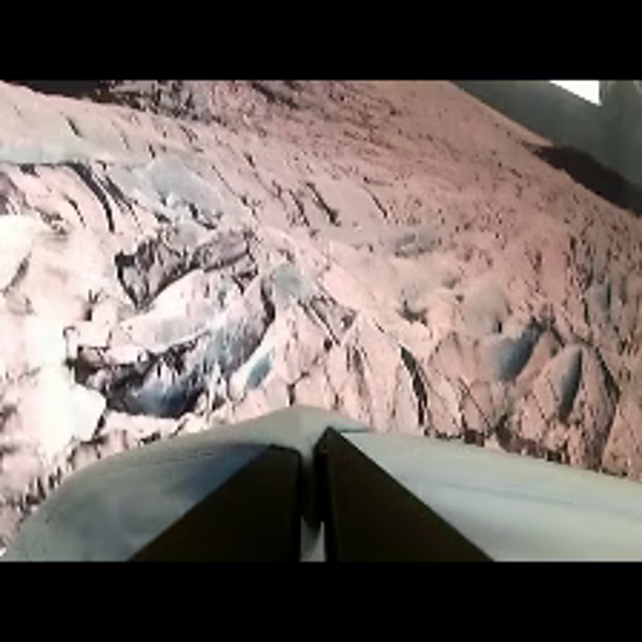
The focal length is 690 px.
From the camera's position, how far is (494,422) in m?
0.40

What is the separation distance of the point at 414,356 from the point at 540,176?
17.8cm

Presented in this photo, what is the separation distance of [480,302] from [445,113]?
4.82 inches

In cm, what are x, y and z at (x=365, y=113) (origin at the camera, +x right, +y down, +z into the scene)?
(3.8, -12.8, 40.1)

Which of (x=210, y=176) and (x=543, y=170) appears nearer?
(x=210, y=176)

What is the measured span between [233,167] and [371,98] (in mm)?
108

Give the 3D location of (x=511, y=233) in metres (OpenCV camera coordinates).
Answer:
(0.136, -0.064, 0.443)

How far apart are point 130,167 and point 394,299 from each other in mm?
157

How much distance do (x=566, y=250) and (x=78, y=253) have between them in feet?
1.06

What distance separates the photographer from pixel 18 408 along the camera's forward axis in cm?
27.6

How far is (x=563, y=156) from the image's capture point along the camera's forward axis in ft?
1.59

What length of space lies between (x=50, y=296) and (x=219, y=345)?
0.08 meters

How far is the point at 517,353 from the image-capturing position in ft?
1.39

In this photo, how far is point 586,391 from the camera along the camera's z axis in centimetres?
44.8

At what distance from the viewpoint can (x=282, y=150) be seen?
1.200 feet

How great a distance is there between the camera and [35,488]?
0.897 ft

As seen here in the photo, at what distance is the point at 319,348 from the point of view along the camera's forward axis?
353 millimetres

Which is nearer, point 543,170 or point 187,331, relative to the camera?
point 187,331

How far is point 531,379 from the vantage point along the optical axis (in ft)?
1.40

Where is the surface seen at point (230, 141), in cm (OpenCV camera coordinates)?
(-3.6, -9.8, 35.1)
